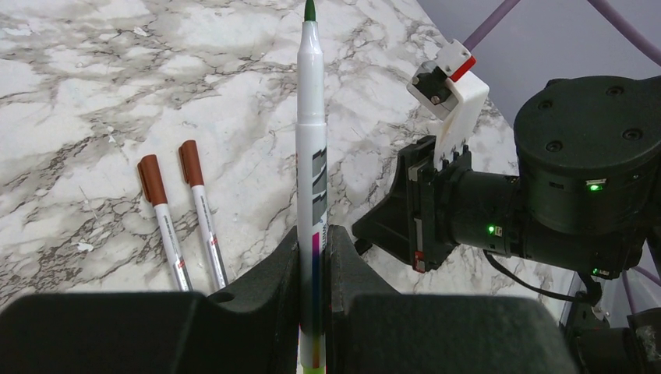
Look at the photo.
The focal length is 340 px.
For this image, determine the depth of the red-brown cap located at (151, 177). Approximately 256 mm
For this image, determine the depth of the green-tipped pen located at (311, 118). Approximately 103 mm
Looking at this photo, what's the depth of the spot at pixel (21, 227)? Approximately 214 mm
How far off is the spot at pixel (85, 195) from whoever took this picture? Approximately 238 mm
